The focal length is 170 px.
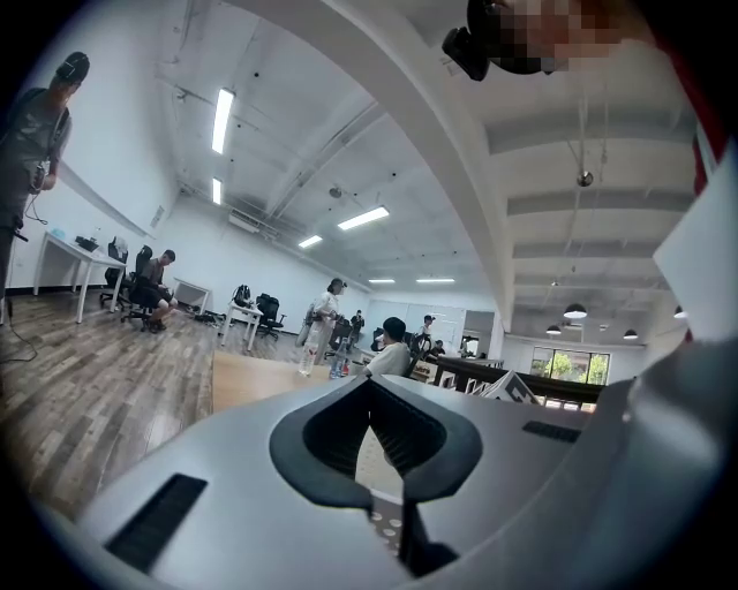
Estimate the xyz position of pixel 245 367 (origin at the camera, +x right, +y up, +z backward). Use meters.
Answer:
(-0.548, -0.337, -0.646)

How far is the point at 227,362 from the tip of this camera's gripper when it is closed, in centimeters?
83.3

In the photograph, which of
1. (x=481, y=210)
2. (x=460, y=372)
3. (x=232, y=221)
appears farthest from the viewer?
(x=232, y=221)

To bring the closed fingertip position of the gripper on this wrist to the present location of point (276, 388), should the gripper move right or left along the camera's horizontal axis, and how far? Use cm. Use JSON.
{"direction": "left", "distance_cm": 36.6}

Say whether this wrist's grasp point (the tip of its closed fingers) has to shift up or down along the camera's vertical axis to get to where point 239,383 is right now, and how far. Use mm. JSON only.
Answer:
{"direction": "down", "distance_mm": 277}

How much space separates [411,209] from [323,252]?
3745 mm

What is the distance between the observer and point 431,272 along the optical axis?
5.955 meters

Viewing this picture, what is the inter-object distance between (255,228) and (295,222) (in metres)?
1.237

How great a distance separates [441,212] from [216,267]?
6016mm

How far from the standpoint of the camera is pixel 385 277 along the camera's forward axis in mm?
6559

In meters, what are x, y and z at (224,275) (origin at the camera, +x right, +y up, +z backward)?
(-4.218, 0.452, -4.257)

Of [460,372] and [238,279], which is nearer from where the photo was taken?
[460,372]

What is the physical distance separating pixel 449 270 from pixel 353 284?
341.3cm

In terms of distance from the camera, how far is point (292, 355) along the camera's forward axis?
140.36 inches

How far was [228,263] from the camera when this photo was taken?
14.203 feet

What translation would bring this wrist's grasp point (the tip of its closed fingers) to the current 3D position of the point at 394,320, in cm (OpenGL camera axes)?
(21.1, -19.1, -130.7)

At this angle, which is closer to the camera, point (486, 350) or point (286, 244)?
point (486, 350)

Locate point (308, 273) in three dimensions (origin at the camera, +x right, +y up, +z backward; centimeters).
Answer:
(-213.1, 63.3, -600.4)

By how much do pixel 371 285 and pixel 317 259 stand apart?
220.0 cm

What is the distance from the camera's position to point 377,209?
8.273ft

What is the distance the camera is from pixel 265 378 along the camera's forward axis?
629 millimetres

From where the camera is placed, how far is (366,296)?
654.5 centimetres

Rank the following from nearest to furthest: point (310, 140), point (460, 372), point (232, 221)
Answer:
point (460, 372)
point (310, 140)
point (232, 221)

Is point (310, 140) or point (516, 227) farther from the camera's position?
point (516, 227)

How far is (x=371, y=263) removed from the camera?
21.625 feet

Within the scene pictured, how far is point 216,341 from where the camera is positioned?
2.540 metres

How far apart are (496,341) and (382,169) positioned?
5389 millimetres
